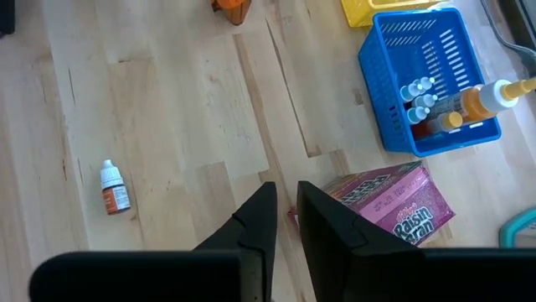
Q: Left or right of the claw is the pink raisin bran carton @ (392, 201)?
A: Right
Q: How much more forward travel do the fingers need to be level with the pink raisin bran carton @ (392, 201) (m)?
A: 0.051 m
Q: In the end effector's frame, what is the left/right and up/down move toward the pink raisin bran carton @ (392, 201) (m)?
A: Right: 0.067 m / down: 0.033 m
